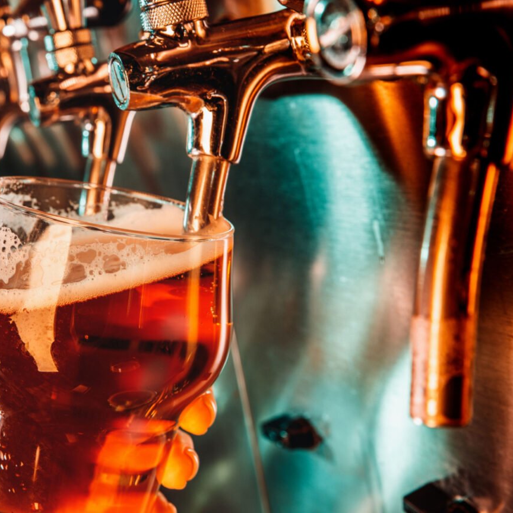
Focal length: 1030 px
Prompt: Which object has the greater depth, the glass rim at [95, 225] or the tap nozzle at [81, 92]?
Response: tap nozzle

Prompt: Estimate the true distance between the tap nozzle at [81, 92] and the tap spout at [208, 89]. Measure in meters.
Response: 0.102

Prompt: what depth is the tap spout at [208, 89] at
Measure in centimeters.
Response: 34.4

